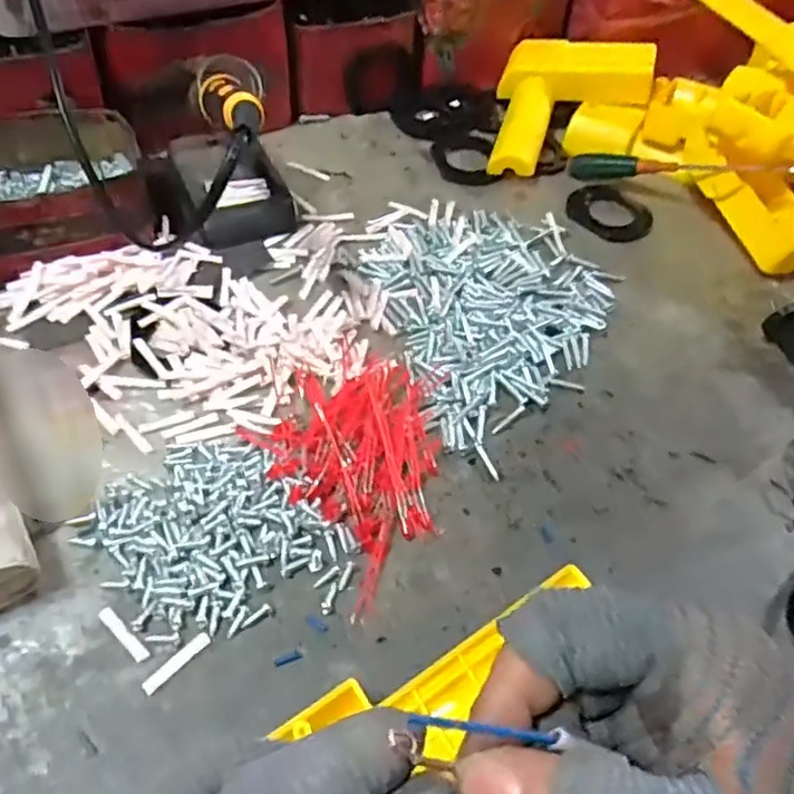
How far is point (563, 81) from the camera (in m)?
0.492
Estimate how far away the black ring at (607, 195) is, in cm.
48.8
